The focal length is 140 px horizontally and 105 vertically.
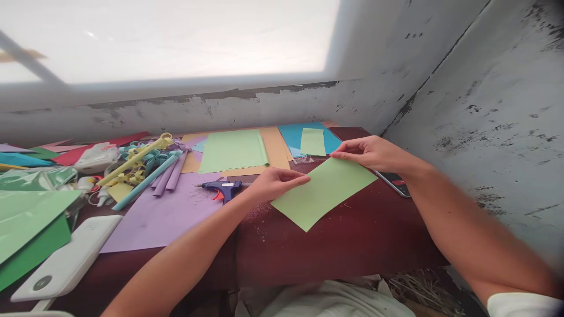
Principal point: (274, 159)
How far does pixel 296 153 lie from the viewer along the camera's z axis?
1.556 ft

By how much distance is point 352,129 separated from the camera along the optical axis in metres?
0.612

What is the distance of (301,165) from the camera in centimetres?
43.5

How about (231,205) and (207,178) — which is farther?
(207,178)

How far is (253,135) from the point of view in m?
0.584

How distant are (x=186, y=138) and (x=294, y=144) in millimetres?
473

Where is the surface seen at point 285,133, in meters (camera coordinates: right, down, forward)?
(0.048, -0.145, 0.584)

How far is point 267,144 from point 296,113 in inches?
12.05

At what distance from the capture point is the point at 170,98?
0.556 metres

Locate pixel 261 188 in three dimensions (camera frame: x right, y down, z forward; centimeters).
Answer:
(-2.2, 6.9, 25.9)

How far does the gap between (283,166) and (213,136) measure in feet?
1.228

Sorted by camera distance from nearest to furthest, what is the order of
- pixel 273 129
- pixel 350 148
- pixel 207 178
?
pixel 350 148
pixel 207 178
pixel 273 129

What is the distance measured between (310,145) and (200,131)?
0.558m

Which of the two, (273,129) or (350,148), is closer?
(350,148)

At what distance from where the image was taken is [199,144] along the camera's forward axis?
559mm

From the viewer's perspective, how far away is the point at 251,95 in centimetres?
58.5

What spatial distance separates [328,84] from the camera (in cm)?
58.8

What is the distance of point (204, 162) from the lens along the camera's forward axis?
0.470m

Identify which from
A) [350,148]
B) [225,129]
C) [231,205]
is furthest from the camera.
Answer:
[225,129]

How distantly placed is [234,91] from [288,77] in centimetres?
22.0

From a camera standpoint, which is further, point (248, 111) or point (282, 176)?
point (248, 111)

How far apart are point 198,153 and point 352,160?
492 mm

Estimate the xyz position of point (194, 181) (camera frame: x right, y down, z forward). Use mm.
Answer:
(-232, 82, 408)
